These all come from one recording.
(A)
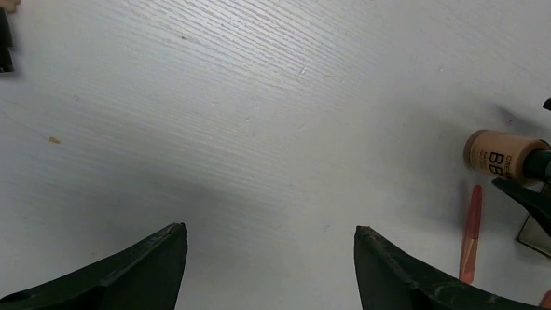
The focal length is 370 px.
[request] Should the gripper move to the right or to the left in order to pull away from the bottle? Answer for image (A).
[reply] left
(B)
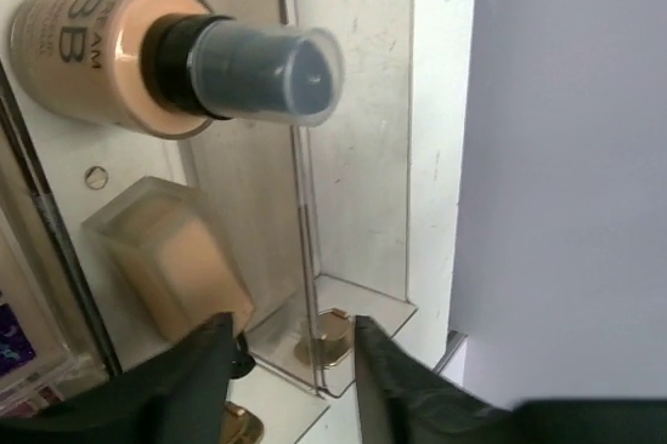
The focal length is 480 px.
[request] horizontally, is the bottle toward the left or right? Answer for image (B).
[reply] left
